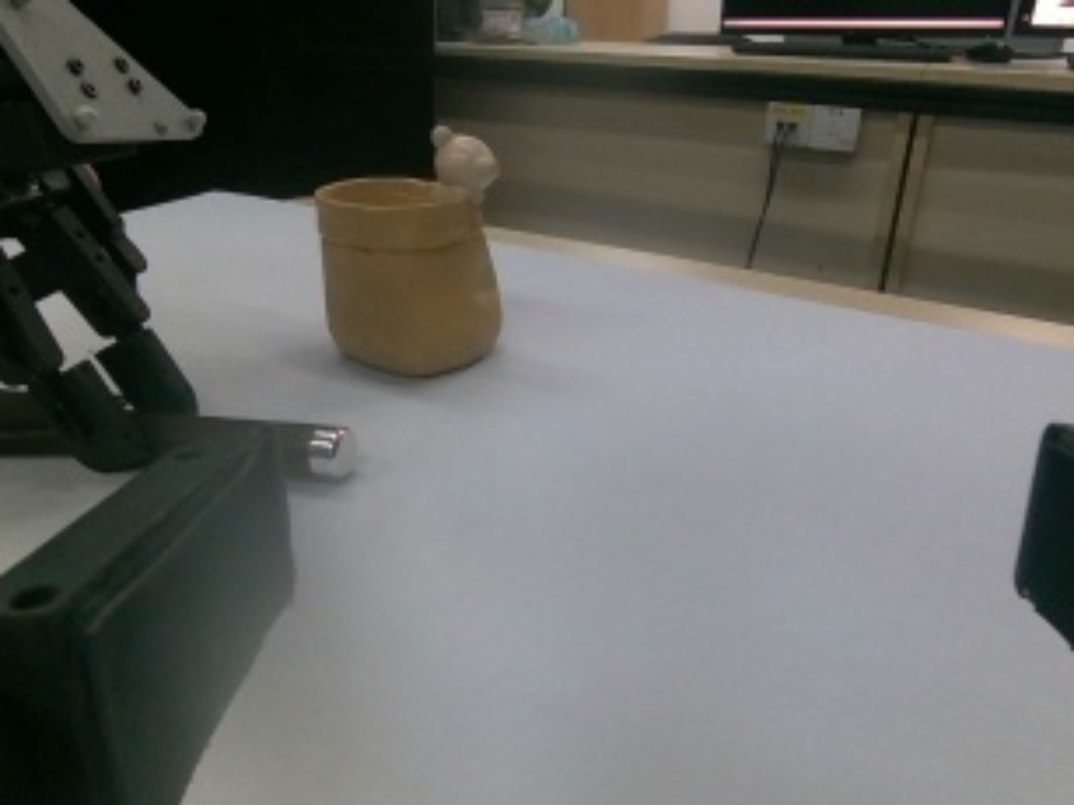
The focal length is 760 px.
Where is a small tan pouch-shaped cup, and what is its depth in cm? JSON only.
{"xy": [407, 257], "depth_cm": 32.6}
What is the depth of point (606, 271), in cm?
48.9
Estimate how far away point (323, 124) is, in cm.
128.9
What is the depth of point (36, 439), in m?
0.293
